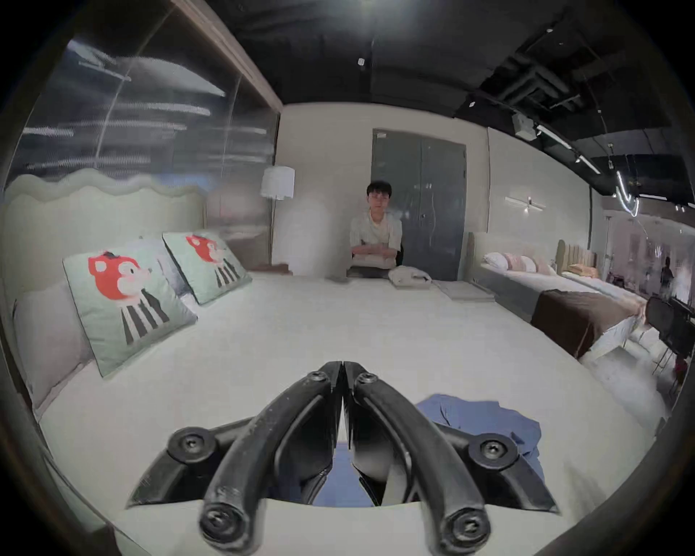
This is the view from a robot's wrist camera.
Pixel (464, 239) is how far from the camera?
2.72 m
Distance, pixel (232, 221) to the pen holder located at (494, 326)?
pen holder not found
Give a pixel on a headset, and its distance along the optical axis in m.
not in the image
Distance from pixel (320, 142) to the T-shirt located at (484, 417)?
3.12 m
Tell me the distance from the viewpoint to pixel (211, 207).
1.40 m
